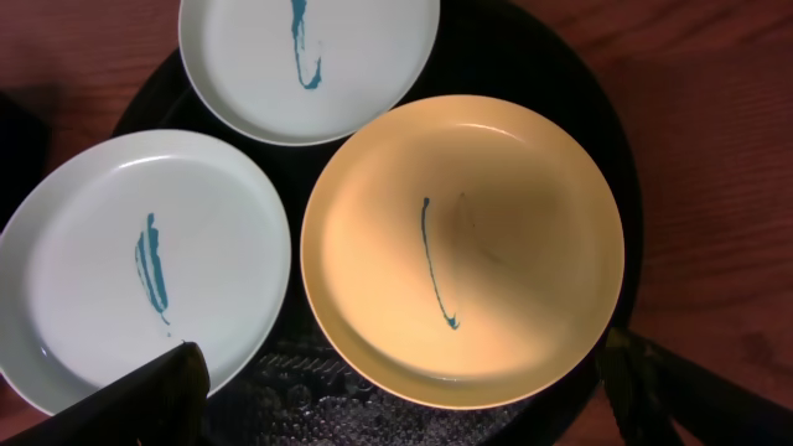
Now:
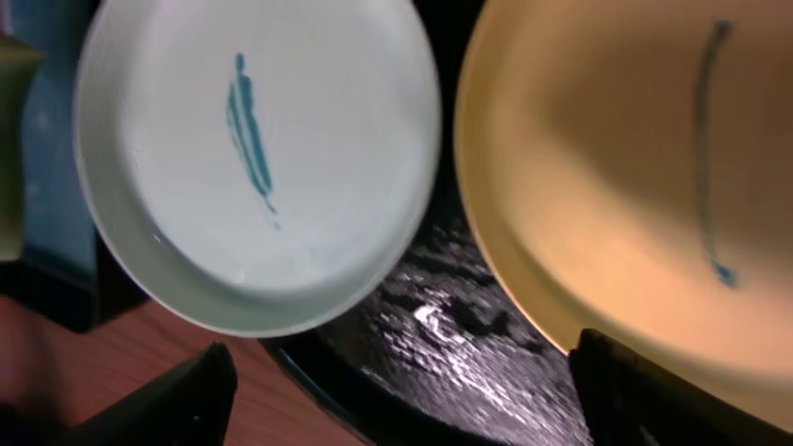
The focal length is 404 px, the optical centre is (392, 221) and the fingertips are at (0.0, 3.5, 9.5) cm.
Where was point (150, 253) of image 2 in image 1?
[33, 365]
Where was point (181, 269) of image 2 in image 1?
[57, 377]
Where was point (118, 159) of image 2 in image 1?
[18, 293]
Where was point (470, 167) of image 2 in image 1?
[309, 276]
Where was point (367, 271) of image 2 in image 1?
[240, 360]
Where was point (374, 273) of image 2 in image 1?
[245, 359]
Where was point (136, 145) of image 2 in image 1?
[41, 284]
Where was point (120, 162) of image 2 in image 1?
[20, 296]
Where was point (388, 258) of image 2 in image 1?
[256, 347]
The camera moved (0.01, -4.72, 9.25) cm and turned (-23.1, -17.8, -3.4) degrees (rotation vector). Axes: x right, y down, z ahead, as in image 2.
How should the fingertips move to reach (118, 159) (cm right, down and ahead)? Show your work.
Same point in image 1: (18, 293)
Lens distortion: small
Without the rotation = (18, 293) rotated by (23.1, 17.8, 3.4) degrees = (201, 113)
Parallax in x = 201 - 118 = 83 px
Pixels from centre = 201 - 392 = -191 px
Depth = (focal length × move right - pixels from centre × move ahead) / parallax = (404 × 0.01 - (-191) × 9.25) / 83 = (4.04 - (-1766.75)) / 83 = 1770.79 / 83 = 21.3 cm
Right of the camera ≈ -14.7 cm
Down from the camera ≈ -3.3 cm
From the fingertips = (right, down, depth) - fingertips = (-14.7, -3.3, 21.3) - (0.0, 3.5, 9.5) = (-14.7, -6.8, 11.8) cm
If I closed now, would that point be between the fingertips? no
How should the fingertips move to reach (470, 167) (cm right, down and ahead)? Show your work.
Same point in image 1: (309, 276)
Lens distortion: small
Without the rotation = (309, 276) rotated by (23.1, 17.8, 3.4) degrees = (439, 108)
Parallax in y = 108 - 167 = -59 px
Pixels from centre = 108 - 221 = -113 px
Depth = (focal length × move down - pixels from centre × move ahead) / parallax = (404 × (-4.72) - (-113) × 9.25) / (-59) = (-1906.88 - (-1045.25)) / (-59) = -861.63 / (-59) = 14.6 cm
Right of the camera = (x - centre x) × depth / focal length = (470 - 392) × 14.6 / 404 = 2.8 cm
Down from the camera = (y - centre y) × depth / focal length = (167 - 221) × 14.6 / 404 = -2.0 cm
From the fingertips = (right, down, depth) - fingertips = (2.8, -2.0, 14.6) - (0.0, 3.5, 9.5) = (2.8, -5.5, 5.1) cm
If I closed now, would that point be between the fingertips? no
